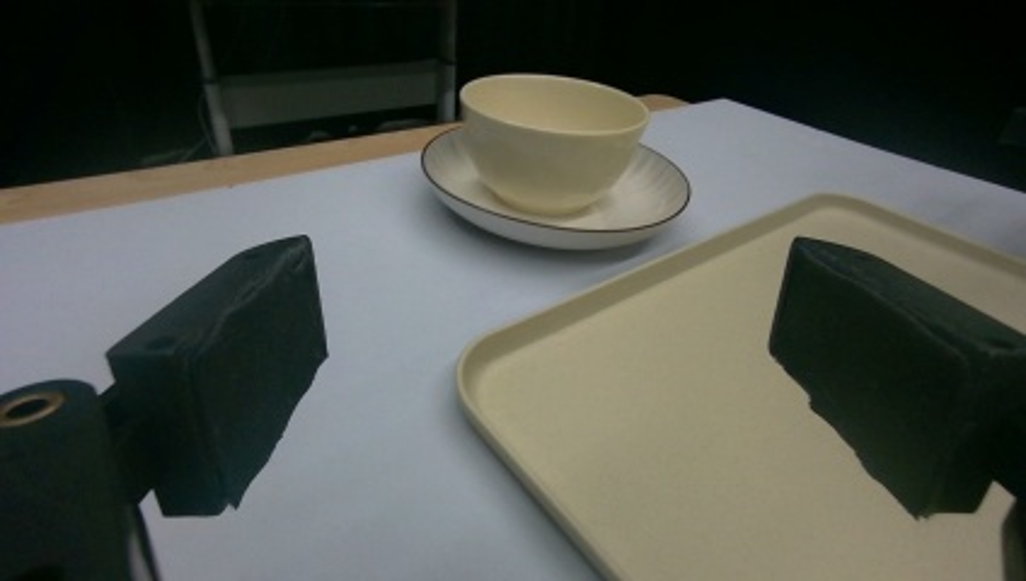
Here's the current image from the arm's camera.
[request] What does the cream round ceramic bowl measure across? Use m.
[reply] About 0.105 meters.
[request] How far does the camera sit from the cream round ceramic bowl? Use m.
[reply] About 0.293 meters.
